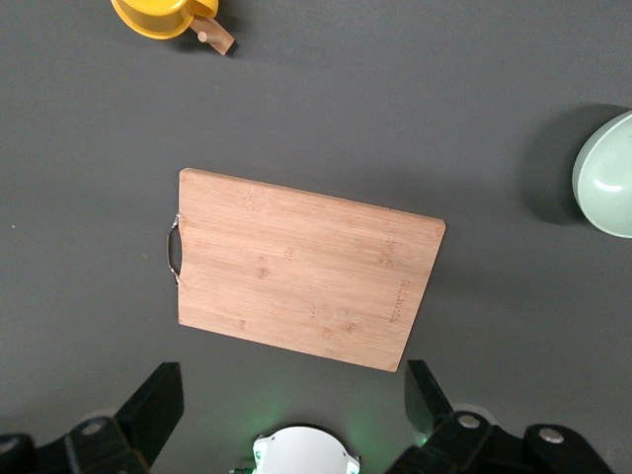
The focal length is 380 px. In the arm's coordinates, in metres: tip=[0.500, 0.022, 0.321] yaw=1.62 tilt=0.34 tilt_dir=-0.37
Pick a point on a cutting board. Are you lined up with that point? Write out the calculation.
Cutting board: pixel (321, 276)
Where the gripper would land: (347, 188)
Error right in the image: about -0.032 m
Error up in the image: about -0.116 m
Image right, in the arm's axes = (cos(yaw), sin(yaw)) = (cos(1.62), sin(1.62)) = (-0.049, 0.999)
Image up, in the arm's axes = (-sin(yaw), cos(yaw)) = (-0.999, -0.049)
Move = error right * image right + error up * image up = -0.032 * (-0.049, 0.999) + (-0.116) * (-0.999, -0.049) = (0.117, -0.026) m
Target = tip + move = (0.500, 0.022) + (0.117, -0.026) = (0.617, -0.004) m
Distance to move = sqrt(0.117^2 + (-0.026)^2) = 0.120 m
Lined up (within 0.02 m)? 0.120 >= 0.02, so no
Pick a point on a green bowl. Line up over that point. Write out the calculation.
Green bowl: pixel (602, 172)
Where the gripper would land: (347, 188)
Error right in the image: about 0.276 m
Error up in the image: about 0.025 m
Image right, in the arm's axes = (cos(yaw), sin(yaw)) = (cos(1.62), sin(1.62)) = (-0.049, 0.999)
Image up, in the arm's axes = (-sin(yaw), cos(yaw)) = (-0.999, -0.049)
Move = error right * image right + error up * image up = 0.276 * (-0.049, 0.999) + 0.025 * (-0.999, -0.049) = (-0.038, 0.274) m
Target = tip + move = (0.500, 0.022) + (-0.038, 0.274) = (0.462, 0.296) m
Distance to move = sqrt((-0.038)^2 + 0.274^2) = 0.277 m
Already lined up (within 0.02 m)? 0.277 >= 0.02, so no
